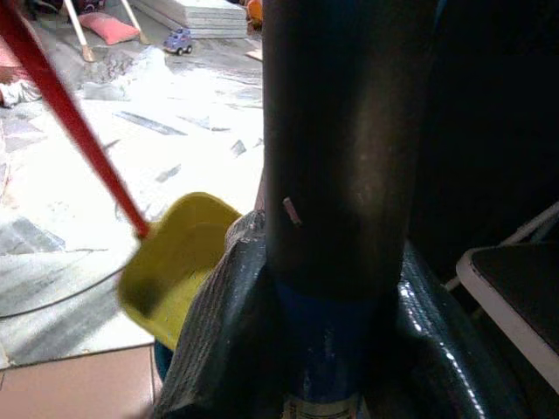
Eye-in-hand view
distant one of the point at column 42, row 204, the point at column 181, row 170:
point at column 181, row 170
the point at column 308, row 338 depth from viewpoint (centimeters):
6.2
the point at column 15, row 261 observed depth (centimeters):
96.4
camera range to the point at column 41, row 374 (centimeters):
77.8
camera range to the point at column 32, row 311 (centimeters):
87.4
